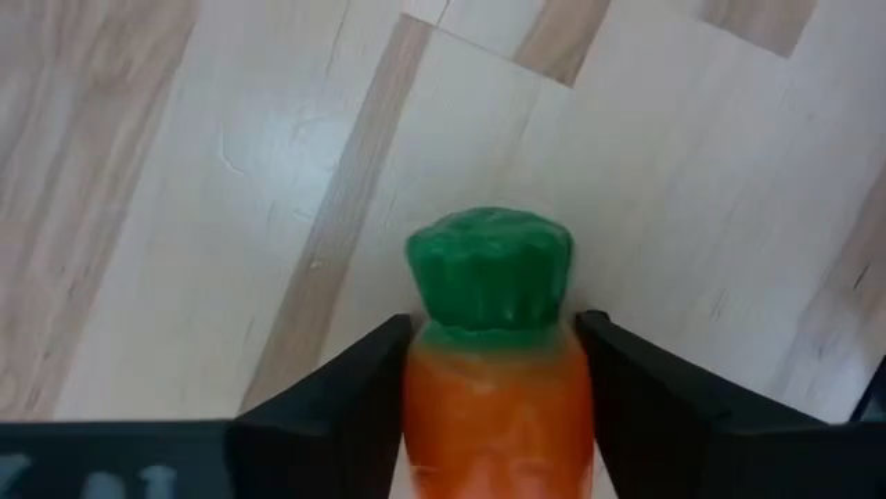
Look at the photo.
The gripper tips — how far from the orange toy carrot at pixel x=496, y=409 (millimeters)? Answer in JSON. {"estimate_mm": 32}
